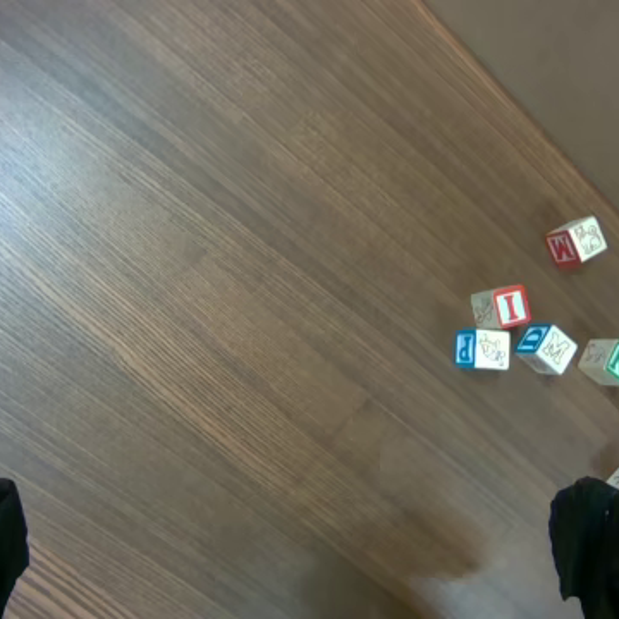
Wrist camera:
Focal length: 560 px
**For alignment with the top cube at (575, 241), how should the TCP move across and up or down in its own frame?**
Right by 22.8 cm; down by 7.9 cm

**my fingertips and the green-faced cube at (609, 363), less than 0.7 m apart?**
Yep

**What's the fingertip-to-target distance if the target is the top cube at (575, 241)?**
Approx. 44.0 cm

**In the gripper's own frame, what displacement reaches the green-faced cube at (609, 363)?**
Right by 25.8 cm; down by 17.1 cm; forward by 32.5 cm

